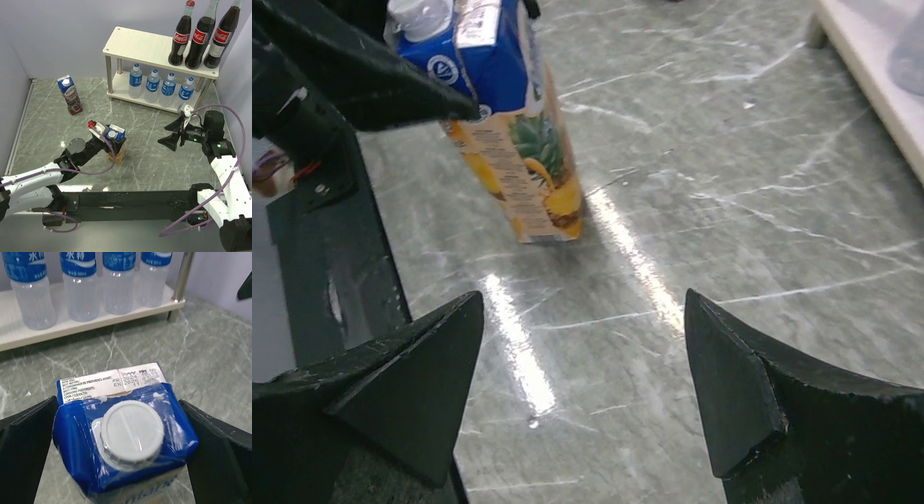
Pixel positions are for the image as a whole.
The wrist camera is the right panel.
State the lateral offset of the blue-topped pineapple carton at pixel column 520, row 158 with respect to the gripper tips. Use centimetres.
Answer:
left by 4.9
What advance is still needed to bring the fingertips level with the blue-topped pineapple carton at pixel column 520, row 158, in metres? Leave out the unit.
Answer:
0.153
